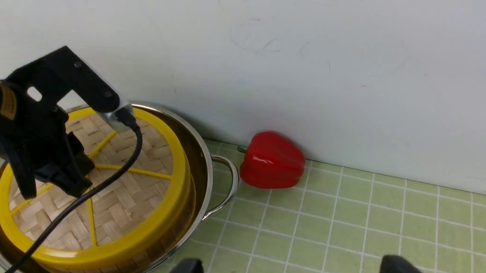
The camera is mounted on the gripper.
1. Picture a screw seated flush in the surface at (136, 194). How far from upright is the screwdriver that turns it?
11°
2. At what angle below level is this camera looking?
51°
